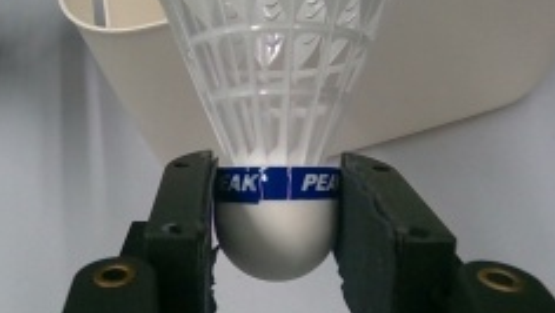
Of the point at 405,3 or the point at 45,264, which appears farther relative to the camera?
the point at 45,264

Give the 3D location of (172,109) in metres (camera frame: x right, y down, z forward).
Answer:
(-0.050, -0.022, 0.240)

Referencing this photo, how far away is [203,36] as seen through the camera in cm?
8.9

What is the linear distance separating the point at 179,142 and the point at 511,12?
172 millimetres

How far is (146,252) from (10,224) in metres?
0.29

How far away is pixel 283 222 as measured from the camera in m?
0.09

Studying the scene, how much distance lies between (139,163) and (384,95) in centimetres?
16.4

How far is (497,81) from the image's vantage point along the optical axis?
298mm

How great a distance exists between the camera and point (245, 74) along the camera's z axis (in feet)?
0.29

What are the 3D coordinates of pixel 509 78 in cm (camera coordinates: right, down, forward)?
(12.9, -4.4, 30.0)

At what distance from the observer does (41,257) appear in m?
0.31

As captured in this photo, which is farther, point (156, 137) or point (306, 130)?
point (156, 137)

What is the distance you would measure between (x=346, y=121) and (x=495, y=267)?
0.711 ft

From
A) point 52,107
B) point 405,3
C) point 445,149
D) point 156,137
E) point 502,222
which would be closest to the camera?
point 405,3

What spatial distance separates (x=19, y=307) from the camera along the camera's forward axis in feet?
0.95

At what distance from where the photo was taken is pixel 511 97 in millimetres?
319

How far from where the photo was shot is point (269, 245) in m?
0.09

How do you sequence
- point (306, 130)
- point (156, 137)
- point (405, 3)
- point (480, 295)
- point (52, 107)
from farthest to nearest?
point (52, 107), point (156, 137), point (405, 3), point (306, 130), point (480, 295)

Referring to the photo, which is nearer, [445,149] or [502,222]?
[502,222]

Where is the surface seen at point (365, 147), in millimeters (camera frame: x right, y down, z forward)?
(53, -6, 321)

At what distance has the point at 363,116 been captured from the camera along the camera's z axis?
0.940 feet

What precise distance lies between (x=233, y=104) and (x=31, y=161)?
303 millimetres

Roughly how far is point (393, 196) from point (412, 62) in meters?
0.19
